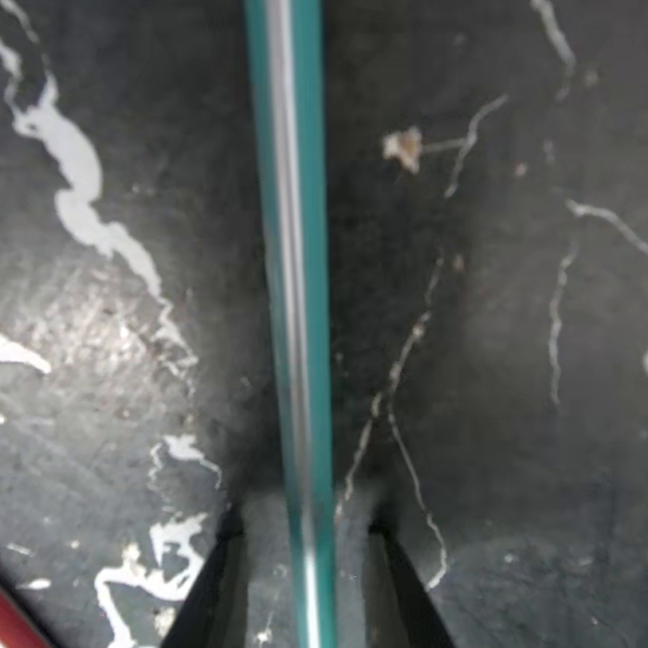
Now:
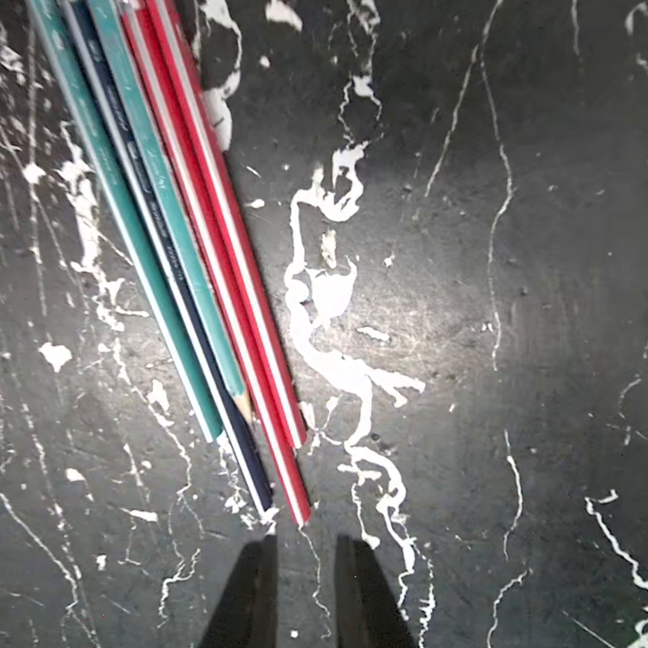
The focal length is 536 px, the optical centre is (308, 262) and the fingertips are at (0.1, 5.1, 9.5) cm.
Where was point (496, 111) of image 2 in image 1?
[417, 474]
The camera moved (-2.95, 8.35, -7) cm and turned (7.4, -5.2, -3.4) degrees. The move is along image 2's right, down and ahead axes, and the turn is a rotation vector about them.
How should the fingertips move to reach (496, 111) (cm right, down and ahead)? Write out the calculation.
Match in image 1: (417, 474)
Lens distortion: small
With the camera's turn undone = (417, 474) rotated by (-7.4, 5.2, 3.4) degrees = (461, 573)
Parallax in y = 573 − 111 = 462 px
Pixels from centre = 573 − 262 = 311 px
Depth = (focal length × move down − pixels from centre × move ahead) / parallax = (536 × 8.35 − 311 × (-7)) / 462 = (4475.6 − (-2177)) / 462 = 6652.6 / 462 = 14.4 cm
Right of the camera ≈ 5.1 cm
Down from the camera ≈ -3.8 cm
From the fingertips = (right, down, depth) − fingertips = (5.1, -3.8, 14.4) − (0.1, 5.1, 9.5) = (5.0, -8.9, 4.9) cm
Between the fingers? no
